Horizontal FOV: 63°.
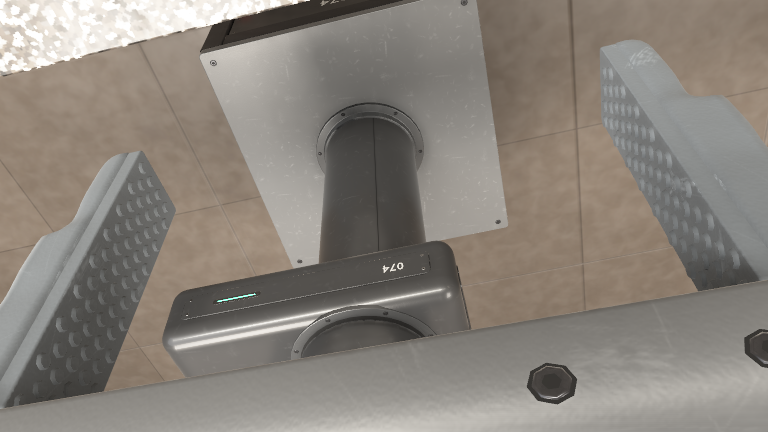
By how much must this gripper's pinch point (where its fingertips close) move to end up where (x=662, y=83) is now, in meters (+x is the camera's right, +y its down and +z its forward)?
(0.058, -0.006, -0.032)

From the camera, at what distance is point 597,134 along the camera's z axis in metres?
1.493

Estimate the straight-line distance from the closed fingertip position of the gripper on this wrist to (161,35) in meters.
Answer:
0.325

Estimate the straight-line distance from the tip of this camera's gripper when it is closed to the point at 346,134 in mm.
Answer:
914

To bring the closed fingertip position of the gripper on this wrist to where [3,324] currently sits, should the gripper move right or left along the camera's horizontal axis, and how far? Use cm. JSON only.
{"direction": "left", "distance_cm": 6.5}

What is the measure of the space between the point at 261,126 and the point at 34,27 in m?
0.691

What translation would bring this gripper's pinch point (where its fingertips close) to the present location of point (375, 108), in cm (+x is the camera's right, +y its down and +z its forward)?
(-1.1, -16.7, 93.2)

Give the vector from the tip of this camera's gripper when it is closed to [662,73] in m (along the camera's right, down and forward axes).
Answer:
(0.059, -0.008, -0.029)

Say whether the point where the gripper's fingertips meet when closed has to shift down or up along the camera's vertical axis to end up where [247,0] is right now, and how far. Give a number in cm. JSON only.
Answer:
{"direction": "up", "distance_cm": 12.2}

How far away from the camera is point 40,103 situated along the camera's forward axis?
1.392m

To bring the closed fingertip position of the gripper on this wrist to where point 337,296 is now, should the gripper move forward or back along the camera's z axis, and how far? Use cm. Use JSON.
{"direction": "forward", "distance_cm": 51.6}

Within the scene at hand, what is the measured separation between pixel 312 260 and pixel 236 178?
0.362 m

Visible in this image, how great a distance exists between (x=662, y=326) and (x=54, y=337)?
0.100 metres

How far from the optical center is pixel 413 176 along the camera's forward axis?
100.7 cm

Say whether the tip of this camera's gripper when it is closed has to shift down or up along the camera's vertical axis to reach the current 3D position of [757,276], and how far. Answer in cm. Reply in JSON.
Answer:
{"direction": "down", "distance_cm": 2.8}

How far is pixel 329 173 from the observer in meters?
1.013

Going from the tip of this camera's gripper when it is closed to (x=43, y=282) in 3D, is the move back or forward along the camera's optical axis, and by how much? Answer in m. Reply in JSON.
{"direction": "back", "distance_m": 0.035}

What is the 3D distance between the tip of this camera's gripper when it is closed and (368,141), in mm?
872

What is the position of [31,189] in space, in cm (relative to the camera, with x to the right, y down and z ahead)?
(-86.9, -6.5, 153.5)

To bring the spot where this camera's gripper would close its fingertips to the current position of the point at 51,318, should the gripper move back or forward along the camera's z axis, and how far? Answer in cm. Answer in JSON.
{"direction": "back", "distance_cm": 4.2}
